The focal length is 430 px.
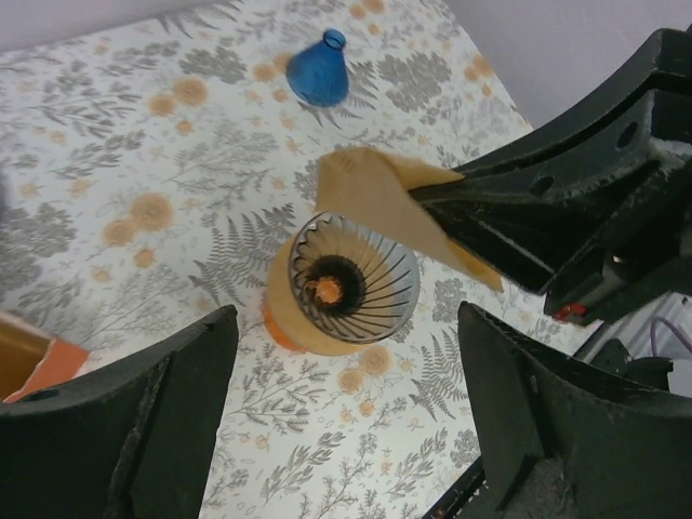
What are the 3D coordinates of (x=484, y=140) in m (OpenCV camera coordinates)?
(0.220, -0.200, 0.701)

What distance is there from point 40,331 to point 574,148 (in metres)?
0.359

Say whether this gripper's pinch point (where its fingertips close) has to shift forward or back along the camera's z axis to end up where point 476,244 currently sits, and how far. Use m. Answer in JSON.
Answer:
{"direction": "forward", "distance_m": 0.048}

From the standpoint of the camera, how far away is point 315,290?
381 mm

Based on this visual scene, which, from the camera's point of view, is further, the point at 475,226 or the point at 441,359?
the point at 441,359

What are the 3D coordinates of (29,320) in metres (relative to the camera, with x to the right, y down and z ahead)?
(-0.316, 0.059, 0.410)

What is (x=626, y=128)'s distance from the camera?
12.1 cm

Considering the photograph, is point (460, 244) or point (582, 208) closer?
point (582, 208)

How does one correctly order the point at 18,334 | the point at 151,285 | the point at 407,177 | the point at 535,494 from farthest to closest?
1. the point at 151,285
2. the point at 18,334
3. the point at 407,177
4. the point at 535,494

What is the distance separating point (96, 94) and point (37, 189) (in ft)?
0.442

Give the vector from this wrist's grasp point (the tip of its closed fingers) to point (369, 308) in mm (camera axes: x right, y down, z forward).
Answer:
(17, 22, 220)

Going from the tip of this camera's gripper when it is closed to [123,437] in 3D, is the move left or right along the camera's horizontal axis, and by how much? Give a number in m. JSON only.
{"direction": "left", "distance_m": 0.039}

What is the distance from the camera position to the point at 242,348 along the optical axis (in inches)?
18.63

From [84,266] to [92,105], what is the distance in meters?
0.195

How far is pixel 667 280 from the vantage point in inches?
5.22

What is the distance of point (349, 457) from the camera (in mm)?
481

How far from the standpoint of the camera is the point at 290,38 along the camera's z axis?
617 mm

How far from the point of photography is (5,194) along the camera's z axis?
43.3 cm

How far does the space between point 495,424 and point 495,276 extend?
107 millimetres

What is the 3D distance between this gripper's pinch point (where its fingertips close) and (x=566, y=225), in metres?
0.093

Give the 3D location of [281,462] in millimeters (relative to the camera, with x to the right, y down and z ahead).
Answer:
(-76, 217, 454)

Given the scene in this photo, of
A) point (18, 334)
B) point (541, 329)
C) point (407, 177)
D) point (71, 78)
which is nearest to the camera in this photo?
point (407, 177)

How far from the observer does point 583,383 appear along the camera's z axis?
0.263 feet

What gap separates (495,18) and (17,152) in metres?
0.759

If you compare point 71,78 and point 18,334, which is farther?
point 71,78

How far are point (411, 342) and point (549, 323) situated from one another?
0.789 feet

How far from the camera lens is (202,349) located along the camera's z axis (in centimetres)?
11.3
